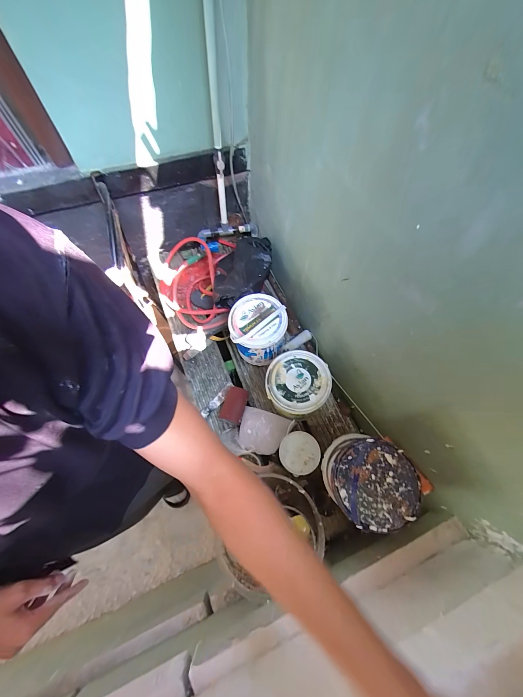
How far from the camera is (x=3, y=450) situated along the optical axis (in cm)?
20.2

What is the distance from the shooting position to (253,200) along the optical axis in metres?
1.046

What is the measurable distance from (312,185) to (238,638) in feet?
3.908

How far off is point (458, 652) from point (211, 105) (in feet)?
3.714

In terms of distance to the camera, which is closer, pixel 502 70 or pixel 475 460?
pixel 502 70

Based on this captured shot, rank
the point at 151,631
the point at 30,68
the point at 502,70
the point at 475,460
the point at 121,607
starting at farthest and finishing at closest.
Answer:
the point at 121,607 → the point at 151,631 → the point at 30,68 → the point at 475,460 → the point at 502,70

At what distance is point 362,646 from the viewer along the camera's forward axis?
0.220 m

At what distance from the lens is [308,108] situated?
648 mm

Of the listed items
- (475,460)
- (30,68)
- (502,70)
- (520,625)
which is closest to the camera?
(502,70)

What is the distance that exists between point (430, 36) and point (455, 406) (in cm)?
52.1

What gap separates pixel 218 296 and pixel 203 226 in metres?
0.385

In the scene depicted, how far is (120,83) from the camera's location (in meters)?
0.668

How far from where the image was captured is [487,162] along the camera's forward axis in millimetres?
308

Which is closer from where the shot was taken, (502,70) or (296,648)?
(502,70)

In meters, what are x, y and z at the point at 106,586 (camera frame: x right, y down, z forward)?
(-0.662, 1.015, 1.149)

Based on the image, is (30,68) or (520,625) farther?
(30,68)

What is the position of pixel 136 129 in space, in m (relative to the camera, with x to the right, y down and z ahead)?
(-0.349, -0.611, 0.753)

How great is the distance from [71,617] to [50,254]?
164.5cm

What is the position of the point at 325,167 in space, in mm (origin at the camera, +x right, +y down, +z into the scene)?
(187, -535, 795)

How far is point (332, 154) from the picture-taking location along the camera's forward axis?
735 millimetres

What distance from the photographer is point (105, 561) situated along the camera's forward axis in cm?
117.0

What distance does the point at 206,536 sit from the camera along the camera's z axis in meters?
1.220

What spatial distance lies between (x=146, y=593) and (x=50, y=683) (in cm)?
49.5
